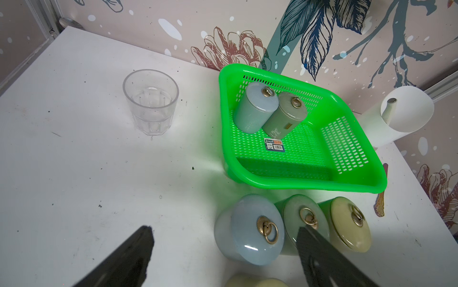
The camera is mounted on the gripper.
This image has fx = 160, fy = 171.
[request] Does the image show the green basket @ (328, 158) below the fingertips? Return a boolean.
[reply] False.
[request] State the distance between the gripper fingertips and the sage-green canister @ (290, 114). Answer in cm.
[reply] 29.4 centimetres from the fingertips.
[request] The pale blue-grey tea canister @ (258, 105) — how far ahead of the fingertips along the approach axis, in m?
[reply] Looks like 0.250 metres.
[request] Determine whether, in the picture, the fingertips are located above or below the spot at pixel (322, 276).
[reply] The fingertips appear above the spot at pixel (322, 276) in the picture.
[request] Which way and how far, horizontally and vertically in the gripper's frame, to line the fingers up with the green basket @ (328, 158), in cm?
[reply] It's 27.5 centimetres right and 14.8 centimetres down.
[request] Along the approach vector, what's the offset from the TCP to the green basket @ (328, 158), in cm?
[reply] That'd be 30.1 centimetres.
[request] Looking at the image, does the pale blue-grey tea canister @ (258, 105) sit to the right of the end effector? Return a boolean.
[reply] True
